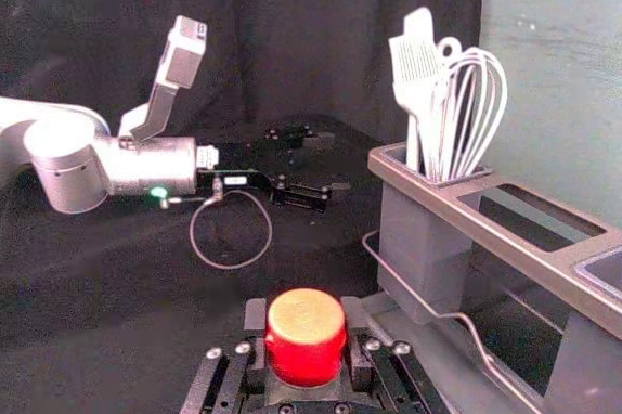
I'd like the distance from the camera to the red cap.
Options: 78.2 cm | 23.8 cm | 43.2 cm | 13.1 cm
13.1 cm
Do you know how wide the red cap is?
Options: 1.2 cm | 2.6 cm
2.6 cm
